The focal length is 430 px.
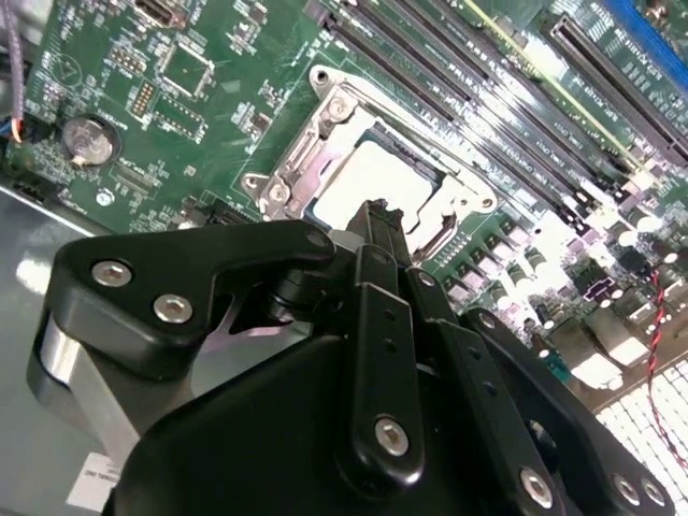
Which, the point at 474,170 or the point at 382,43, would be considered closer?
the point at 382,43

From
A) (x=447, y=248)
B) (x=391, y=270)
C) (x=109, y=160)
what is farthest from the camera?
(x=447, y=248)

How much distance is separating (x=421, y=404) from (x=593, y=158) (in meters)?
0.157

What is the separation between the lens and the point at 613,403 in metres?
0.220

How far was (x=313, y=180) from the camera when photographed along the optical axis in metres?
0.186

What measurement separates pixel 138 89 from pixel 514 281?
0.195m

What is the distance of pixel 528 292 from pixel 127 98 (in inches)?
8.41

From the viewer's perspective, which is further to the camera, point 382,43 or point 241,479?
point 382,43

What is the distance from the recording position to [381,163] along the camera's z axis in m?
0.181

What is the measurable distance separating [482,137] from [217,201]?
0.399ft

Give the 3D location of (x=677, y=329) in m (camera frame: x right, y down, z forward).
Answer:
(0.167, 0.037, 0.210)

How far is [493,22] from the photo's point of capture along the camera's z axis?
0.159m

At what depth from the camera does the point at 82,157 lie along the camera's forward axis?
0.182 meters

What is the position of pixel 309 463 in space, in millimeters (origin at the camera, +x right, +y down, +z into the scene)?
(-5, 30, 62)

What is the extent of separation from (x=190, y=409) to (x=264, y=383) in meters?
0.013

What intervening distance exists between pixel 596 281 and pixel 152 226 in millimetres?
221

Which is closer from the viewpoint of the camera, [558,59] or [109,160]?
[558,59]

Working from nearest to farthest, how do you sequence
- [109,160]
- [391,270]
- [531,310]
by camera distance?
[391,270] → [109,160] → [531,310]

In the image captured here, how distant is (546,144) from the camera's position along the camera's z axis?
0.601ft

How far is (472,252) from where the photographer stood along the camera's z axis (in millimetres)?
214

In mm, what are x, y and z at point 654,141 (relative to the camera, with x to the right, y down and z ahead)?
(134, -49, 181)

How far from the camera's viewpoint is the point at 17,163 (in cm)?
19.0

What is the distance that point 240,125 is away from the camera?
181 mm
